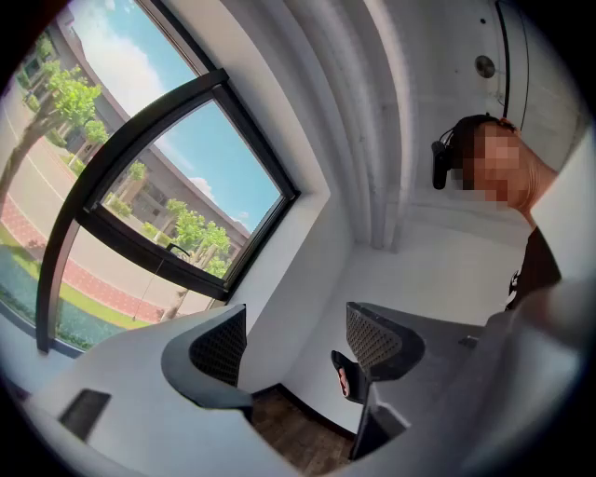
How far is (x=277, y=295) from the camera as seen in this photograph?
2.292 ft

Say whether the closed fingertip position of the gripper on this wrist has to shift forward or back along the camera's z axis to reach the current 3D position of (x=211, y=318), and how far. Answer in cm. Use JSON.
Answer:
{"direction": "back", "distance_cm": 3.7}

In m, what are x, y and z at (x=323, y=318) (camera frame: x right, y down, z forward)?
(0.288, 0.855, 1.356)

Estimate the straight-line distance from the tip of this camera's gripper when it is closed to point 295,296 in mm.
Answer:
801

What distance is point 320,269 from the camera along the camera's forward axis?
1.030 metres

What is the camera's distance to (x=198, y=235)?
66.2 centimetres

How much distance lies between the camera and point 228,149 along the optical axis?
25.05 inches

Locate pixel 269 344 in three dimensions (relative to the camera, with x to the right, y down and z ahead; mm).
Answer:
(-167, 674, 755)

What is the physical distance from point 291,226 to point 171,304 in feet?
2.757

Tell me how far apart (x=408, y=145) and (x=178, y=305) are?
1.465 metres

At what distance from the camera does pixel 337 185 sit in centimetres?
90.9

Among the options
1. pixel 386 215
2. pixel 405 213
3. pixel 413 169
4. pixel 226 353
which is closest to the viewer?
pixel 226 353

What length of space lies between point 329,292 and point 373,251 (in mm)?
747

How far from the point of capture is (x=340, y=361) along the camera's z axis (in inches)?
8.87

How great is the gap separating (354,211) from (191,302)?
136.1 centimetres

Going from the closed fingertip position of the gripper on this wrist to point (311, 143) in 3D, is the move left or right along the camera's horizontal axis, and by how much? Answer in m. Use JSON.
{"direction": "right", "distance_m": 0.066}

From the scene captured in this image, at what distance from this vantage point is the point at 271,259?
805 millimetres

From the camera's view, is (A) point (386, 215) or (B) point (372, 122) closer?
(B) point (372, 122)

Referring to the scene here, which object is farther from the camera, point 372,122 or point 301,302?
point 301,302

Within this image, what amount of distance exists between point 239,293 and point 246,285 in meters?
0.061

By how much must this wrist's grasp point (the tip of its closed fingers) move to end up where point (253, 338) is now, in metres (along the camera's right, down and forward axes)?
(-0.232, 0.483, 0.526)

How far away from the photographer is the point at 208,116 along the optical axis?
49.4 cm

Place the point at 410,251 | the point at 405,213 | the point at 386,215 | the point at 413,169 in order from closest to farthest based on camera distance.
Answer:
the point at 413,169 < the point at 405,213 < the point at 386,215 < the point at 410,251

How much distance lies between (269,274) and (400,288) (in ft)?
4.327

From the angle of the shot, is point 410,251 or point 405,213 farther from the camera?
point 410,251

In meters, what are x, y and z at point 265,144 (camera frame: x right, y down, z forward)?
(-0.172, -0.525, 0.708)

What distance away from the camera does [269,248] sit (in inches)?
34.01
